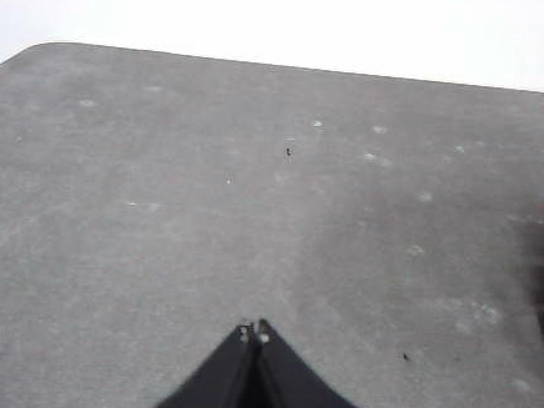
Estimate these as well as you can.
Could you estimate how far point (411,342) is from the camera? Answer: ~12.5 inches
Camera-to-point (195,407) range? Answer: ~3.5 inches
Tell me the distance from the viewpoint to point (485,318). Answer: ~13.5 inches
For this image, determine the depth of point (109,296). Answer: ~12.8 inches
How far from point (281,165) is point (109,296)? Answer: ~8.7 inches
